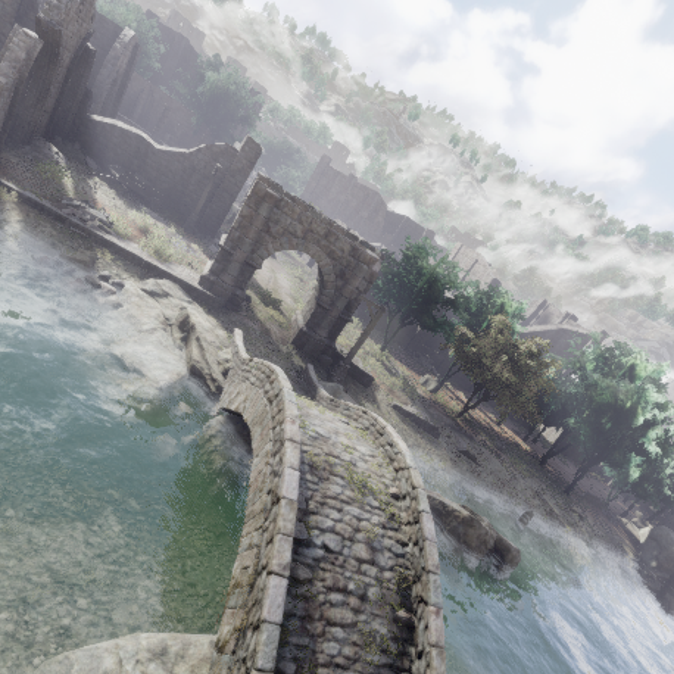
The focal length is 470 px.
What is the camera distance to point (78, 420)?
14.0 meters

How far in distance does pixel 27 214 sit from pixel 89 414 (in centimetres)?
1093

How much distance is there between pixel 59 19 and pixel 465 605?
29.9m

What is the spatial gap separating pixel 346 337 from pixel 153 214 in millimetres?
14598

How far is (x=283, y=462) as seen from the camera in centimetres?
954

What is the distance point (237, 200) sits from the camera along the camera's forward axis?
67.4 metres

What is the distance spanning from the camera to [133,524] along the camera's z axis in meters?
11.8

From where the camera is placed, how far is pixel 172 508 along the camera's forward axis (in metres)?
13.1

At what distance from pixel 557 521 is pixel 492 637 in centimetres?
1835

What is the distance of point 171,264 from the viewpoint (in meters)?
24.3

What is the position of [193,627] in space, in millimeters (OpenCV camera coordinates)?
(-3253, 6603, 10023)

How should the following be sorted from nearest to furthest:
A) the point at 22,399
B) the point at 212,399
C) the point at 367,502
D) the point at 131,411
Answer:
the point at 367,502, the point at 22,399, the point at 131,411, the point at 212,399

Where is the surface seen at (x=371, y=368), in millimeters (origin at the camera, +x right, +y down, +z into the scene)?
(2288, 2225, 31015)

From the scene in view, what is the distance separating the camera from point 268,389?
509 inches

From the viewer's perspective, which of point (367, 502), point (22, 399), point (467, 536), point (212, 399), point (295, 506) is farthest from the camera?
point (467, 536)

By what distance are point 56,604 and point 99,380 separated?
27.6 feet

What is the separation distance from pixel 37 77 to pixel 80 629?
24.1m

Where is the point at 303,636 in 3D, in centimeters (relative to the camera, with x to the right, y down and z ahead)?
(-60, 546, 803)

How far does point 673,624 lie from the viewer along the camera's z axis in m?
33.5

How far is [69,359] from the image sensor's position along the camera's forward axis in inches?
636

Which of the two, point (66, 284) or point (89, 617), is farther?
point (66, 284)

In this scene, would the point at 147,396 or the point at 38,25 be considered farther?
the point at 38,25

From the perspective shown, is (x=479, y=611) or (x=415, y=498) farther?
(x=479, y=611)
